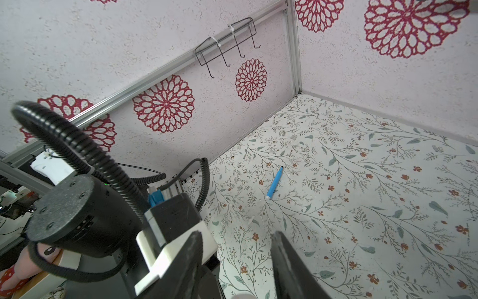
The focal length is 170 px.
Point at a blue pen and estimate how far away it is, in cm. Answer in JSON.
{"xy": [274, 182], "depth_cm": 53.9}
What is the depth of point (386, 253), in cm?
34.9
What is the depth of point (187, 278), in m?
0.068
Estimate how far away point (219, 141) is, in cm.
79.9
